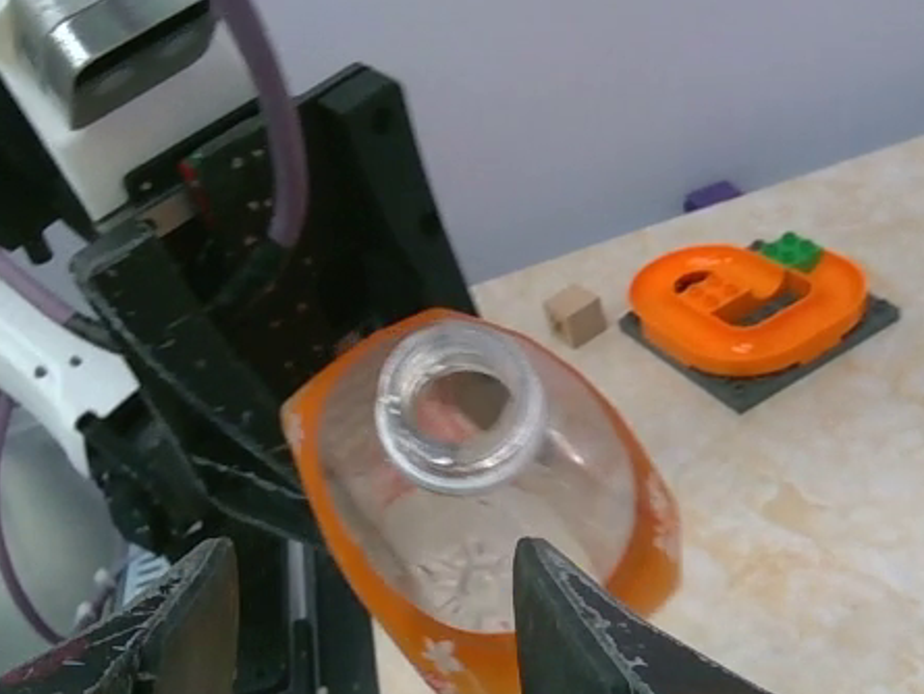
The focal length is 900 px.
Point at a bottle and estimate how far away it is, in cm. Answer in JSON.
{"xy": [464, 449], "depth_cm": 16.4}
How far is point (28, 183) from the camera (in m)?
0.336
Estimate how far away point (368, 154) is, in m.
0.240
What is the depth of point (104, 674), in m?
0.089
